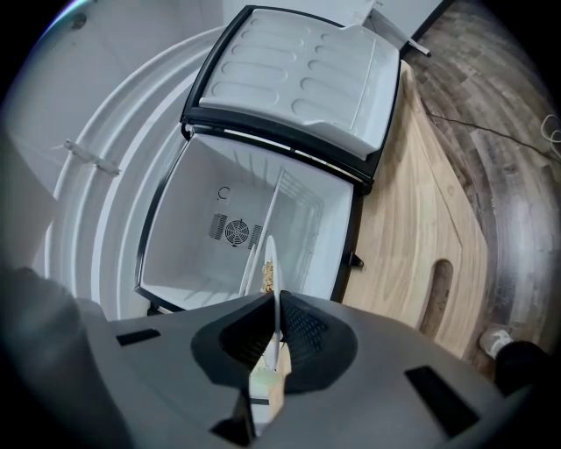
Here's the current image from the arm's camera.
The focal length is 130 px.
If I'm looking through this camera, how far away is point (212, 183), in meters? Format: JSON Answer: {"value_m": 0.424}
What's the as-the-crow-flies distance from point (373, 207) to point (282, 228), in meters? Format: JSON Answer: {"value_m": 0.295}
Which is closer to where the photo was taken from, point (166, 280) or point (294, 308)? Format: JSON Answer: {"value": "point (294, 308)"}
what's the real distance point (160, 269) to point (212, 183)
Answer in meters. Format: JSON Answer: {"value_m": 0.313}
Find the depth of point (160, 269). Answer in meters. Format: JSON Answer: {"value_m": 0.252}
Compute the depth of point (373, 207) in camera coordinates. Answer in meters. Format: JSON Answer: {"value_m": 0.274}
